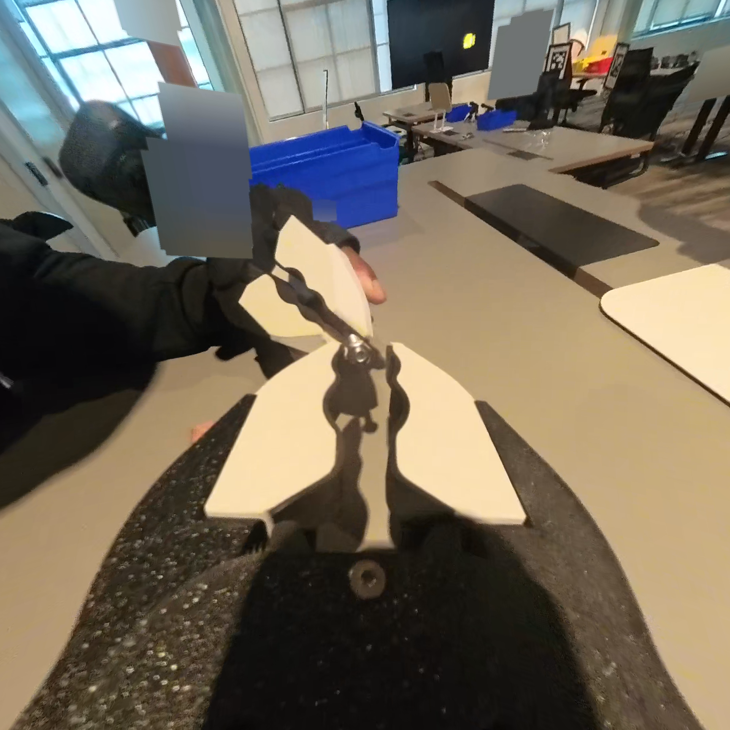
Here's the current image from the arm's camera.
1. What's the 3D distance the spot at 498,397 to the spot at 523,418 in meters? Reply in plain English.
The distance is about 0.022 m.
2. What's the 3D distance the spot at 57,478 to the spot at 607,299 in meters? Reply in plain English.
The distance is about 0.460 m.
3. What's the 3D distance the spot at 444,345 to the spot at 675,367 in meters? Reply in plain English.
The distance is about 0.155 m.
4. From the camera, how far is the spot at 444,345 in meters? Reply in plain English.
0.261 m.
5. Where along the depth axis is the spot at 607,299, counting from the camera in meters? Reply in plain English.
Roughly 0.264 m from the viewpoint.
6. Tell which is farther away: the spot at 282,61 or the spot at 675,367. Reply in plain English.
Looks like the spot at 282,61.
